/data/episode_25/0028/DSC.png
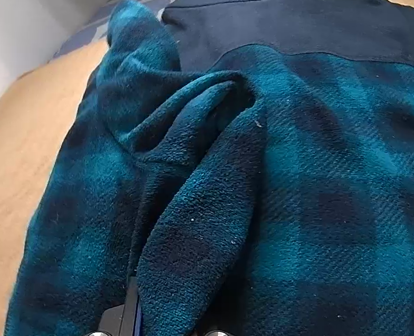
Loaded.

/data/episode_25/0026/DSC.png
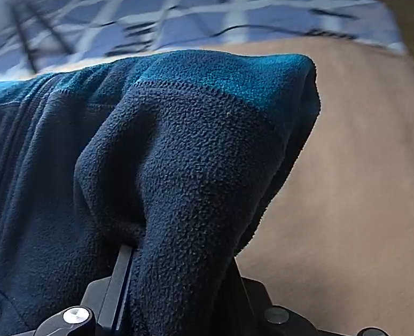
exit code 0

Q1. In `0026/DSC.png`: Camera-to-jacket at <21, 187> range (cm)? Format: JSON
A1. {"value_cm": 14.7}

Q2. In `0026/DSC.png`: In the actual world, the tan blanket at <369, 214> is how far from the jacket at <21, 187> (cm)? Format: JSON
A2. {"value_cm": 24.1}

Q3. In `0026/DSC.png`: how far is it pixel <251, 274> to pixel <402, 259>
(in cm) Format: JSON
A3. {"value_cm": 11.6}

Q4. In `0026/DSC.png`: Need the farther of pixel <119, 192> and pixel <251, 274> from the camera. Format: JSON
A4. {"value": "pixel <251, 274>"}

